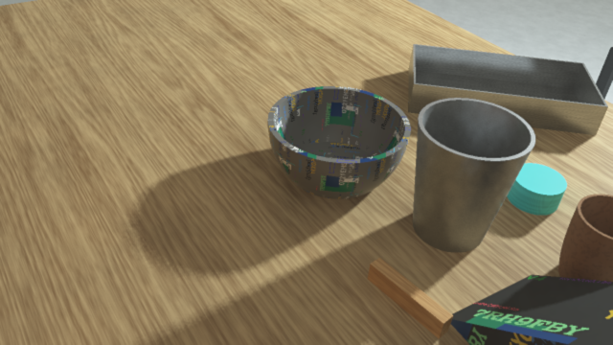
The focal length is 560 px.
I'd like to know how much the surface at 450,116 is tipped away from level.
83°
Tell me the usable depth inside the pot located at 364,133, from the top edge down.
0.050 m
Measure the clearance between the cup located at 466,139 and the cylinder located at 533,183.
0.040 m
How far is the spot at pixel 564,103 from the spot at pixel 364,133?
0.215 m
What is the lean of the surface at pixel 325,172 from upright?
6°
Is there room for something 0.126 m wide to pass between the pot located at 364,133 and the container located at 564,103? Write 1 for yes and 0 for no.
0
